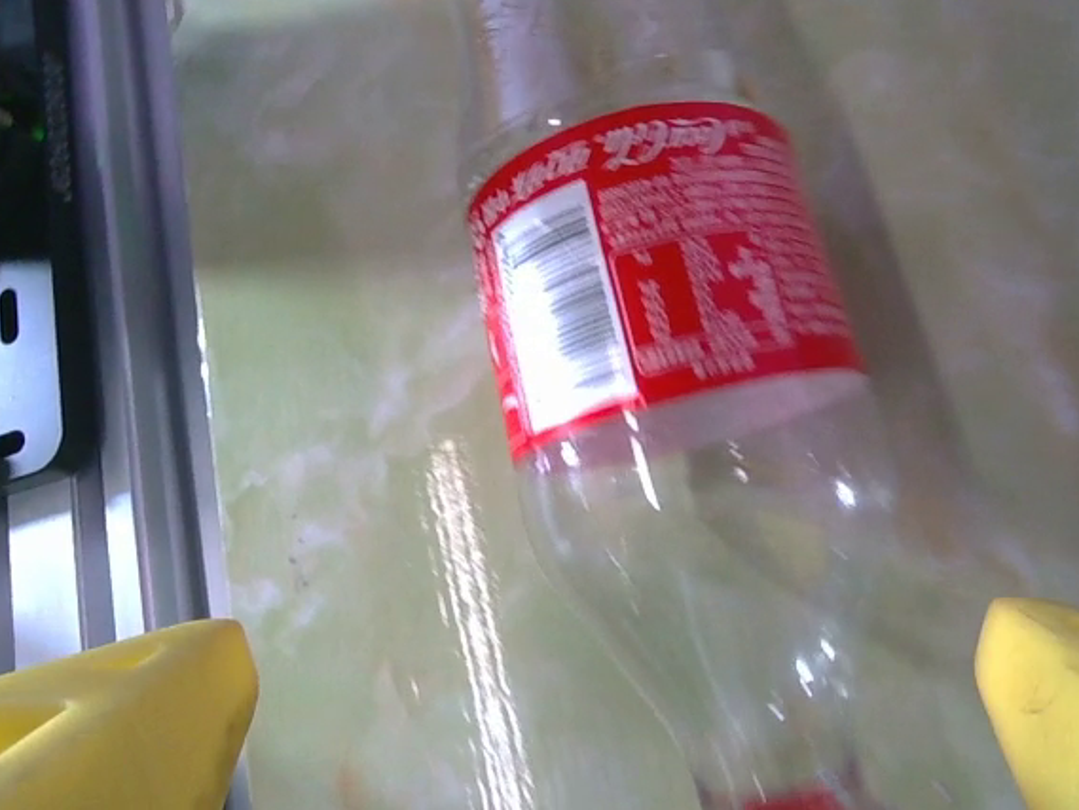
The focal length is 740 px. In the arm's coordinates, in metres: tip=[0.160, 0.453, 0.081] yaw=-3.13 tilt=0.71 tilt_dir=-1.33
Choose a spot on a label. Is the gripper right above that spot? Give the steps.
Label: pixel (651, 260)
Going straight down, the gripper lands at: (672, 606)
Gap right in the picture ≈ 0.006 m (measured in the arm's xy plane; from this camera angle, the point appears left of the landing spot)
Gap up in the picture ≈ 0.054 m
Picture right, in the arm's axes = (cos(yaw), sin(yaw)) = (cos(-3.13), sin(-3.13)) = (-1.000, -0.012)
Picture up, in the arm's axes = (-sin(yaw), cos(yaw)) = (0.012, -1.000)
Move = gap right · picture right + gap up · picture up = 0.006 · (-1.000, -0.012) + 0.054 · (0.012, -1.000) = (-0.005, -0.054) m
New position = tip + move = (0.160, 0.453) + (-0.005, -0.054) = (0.155, 0.399) m
Distance to move = √((-0.005)² + (-0.054)²) = 0.054 m
Lined up (within 0.02 m)? 0.054 ≥ 0.02, so no
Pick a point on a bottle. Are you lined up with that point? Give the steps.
Bottle: pixel (672, 359)
Going straight down, the gripper lands at: (672, 606)
Gap right in the picture ≈ 0.008 m
Gap up in the picture ≈ 0.039 m
Picture right, in the arm's axes = (cos(yaw), sin(yaw)) = (cos(-3.13), sin(-3.13)) = (-1.000, -0.012)
Picture up, in the arm's axes = (-sin(yaw), cos(yaw)) = (0.012, -1.000)
Move = gap right · picture right + gap up · picture up = 0.008 · (-1.000, -0.012) + 0.039 · (0.012, -1.000) = (-0.008, -0.039) m
New position = tip + move = (0.160, 0.453) + (-0.008, -0.039) = (0.152, 0.414) m
Distance to move = √((-0.008)² + (-0.039)²) = 0.040 m
Lined up (within 0.02 m)? 0.040 ≥ 0.02, so no
